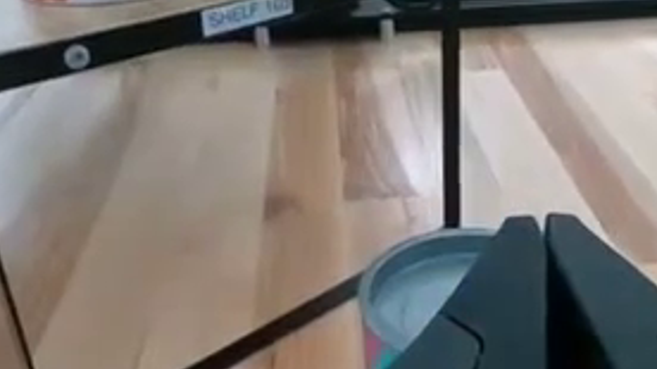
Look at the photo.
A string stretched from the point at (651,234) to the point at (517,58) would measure 11 inches.
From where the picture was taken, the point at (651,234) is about 15 inches away.
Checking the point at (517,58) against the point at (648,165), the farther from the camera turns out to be the point at (517,58).
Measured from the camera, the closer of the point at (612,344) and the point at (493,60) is the point at (612,344).
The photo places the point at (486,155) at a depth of 19 inches.
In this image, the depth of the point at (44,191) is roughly 19 inches.
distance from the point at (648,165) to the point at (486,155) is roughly 4 inches
